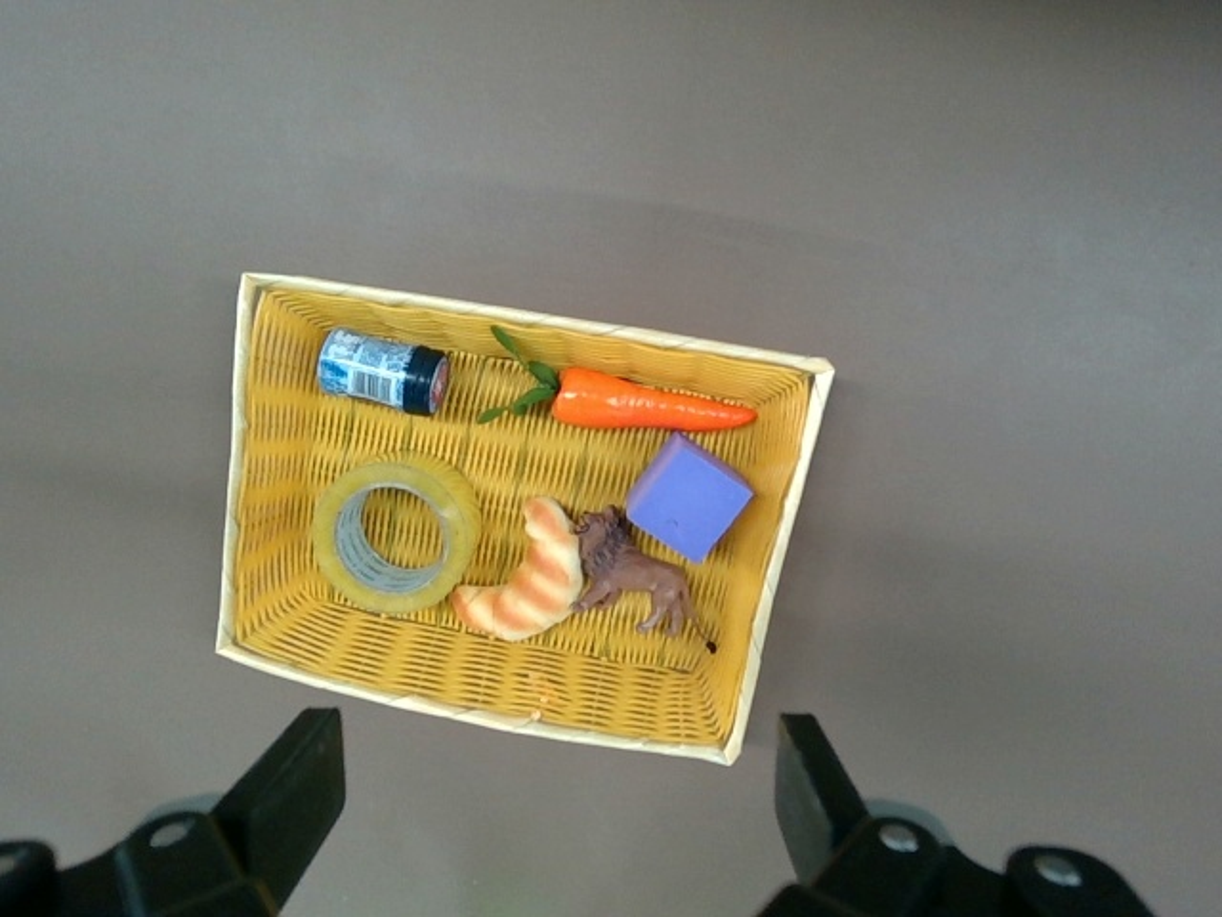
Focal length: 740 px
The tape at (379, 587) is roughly 119 millimeters across.
